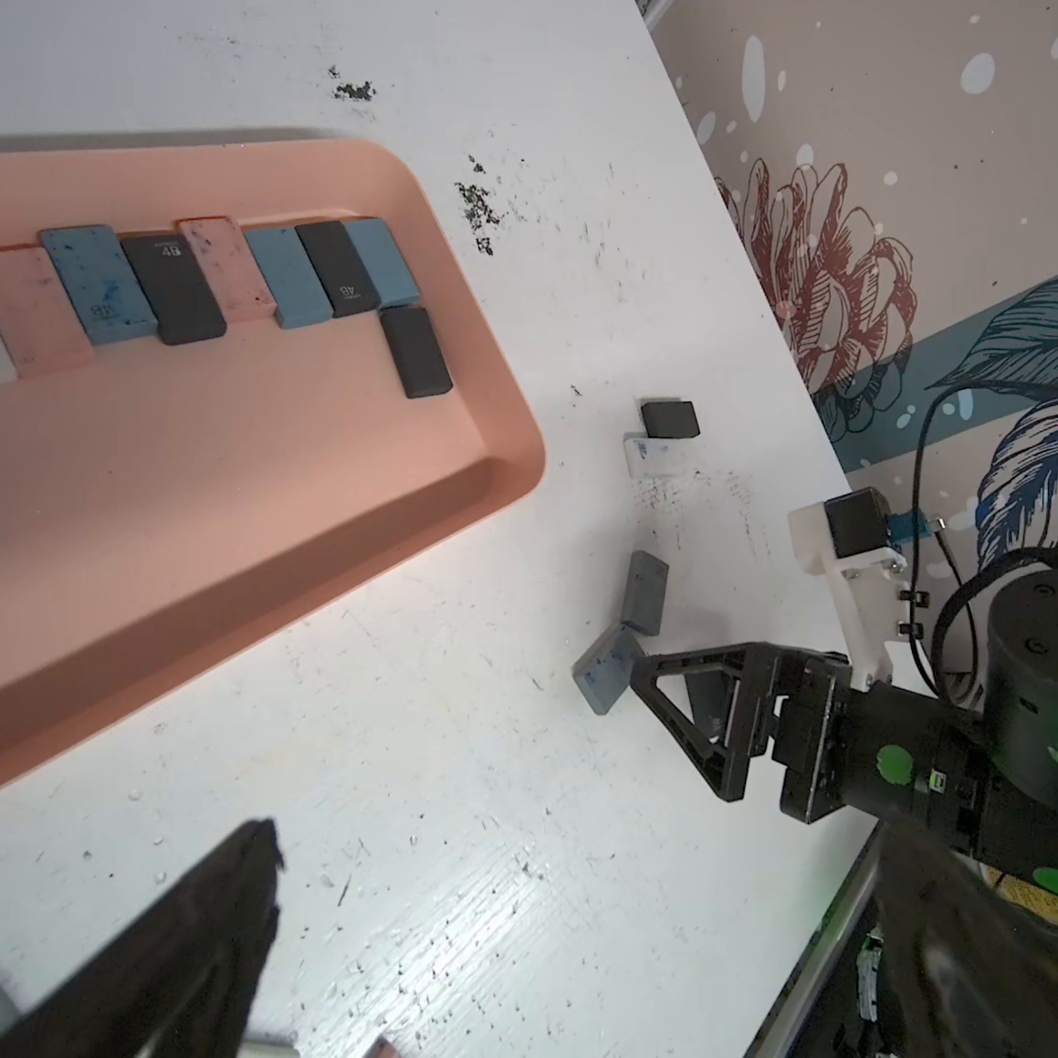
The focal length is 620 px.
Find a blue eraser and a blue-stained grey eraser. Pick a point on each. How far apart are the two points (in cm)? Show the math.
Blue eraser: at (106, 295), depth ≈ 24.9 cm
Blue-stained grey eraser: at (398, 291), depth ≈ 32.9 cm
Gap in the image plane ≈ 9.9 cm
Depth gap = 32.9 - 24.9 = 8.0 cm
Straight-line distance = √(gap in the image plane² + depth gap²) = √(9.9² + 8.0²) = 12.7 cm
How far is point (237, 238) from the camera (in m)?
0.288
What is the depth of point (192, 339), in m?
0.267
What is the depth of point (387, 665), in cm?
28.7
